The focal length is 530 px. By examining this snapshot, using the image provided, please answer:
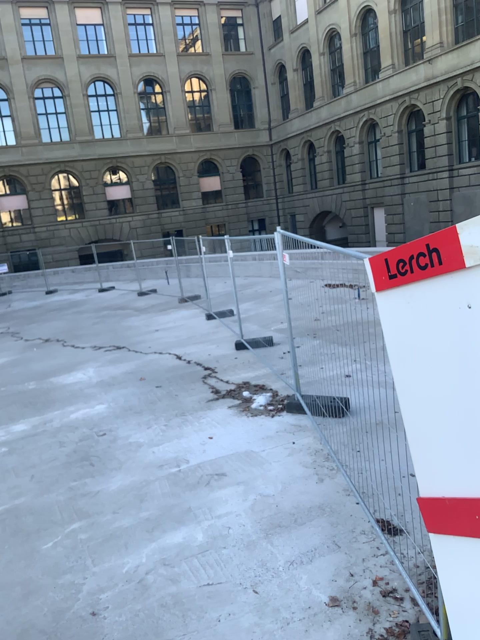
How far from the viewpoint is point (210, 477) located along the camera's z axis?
4578 mm

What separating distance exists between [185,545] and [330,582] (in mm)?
1043

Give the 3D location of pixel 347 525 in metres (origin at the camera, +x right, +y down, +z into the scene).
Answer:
(0.77, 1.50, 3.79)

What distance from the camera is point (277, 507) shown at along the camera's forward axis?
13.3ft

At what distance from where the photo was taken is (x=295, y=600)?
3.16 metres

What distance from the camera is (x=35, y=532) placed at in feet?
13.5

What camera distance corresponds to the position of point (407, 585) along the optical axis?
3.15 m

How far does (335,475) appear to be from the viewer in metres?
4.45

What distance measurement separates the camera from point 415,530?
365 centimetres

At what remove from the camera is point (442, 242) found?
1.87 m

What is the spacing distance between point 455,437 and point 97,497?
11.1 feet

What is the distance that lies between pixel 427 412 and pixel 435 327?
13.2 inches

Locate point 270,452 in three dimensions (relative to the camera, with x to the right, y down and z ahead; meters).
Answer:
(0.28, 1.28, 4.89)

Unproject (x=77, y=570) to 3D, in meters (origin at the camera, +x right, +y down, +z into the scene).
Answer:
(-1.09, 1.74, 3.62)

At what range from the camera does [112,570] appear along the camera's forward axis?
357 centimetres
